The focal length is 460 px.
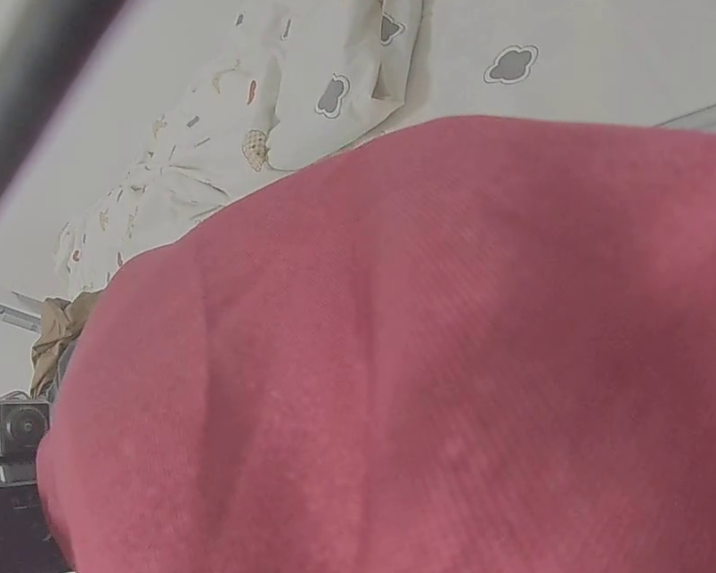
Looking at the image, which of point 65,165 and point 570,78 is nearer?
point 570,78

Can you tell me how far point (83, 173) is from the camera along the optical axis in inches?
56.40

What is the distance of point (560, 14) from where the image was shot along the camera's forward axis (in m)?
0.34

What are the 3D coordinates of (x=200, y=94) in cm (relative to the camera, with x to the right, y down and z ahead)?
(-32.5, -43.0, 95.5)

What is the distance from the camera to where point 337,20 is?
486 millimetres

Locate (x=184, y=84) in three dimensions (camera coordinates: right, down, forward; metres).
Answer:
(-0.433, -0.552, 1.140)

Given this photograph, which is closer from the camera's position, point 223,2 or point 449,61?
point 449,61

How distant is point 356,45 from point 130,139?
3.687 ft

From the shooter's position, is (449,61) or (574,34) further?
(449,61)

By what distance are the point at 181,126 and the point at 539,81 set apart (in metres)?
0.88

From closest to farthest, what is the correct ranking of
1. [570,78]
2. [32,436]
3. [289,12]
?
[32,436]
[570,78]
[289,12]

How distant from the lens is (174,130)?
1.05 metres

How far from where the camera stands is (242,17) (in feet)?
2.92

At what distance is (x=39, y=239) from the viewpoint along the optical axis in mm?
1784

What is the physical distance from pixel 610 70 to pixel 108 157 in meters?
1.48

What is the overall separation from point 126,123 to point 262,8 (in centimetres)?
65.6

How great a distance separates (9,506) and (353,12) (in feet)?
1.74

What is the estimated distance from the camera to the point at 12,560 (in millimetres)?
147

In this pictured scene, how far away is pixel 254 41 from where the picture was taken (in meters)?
0.80

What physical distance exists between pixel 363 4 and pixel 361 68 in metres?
0.10

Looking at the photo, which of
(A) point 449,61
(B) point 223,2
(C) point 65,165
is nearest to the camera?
(A) point 449,61

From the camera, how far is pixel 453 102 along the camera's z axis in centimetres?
40.2

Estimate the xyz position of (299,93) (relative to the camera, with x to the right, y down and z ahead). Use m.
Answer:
(-0.059, -0.220, 0.513)
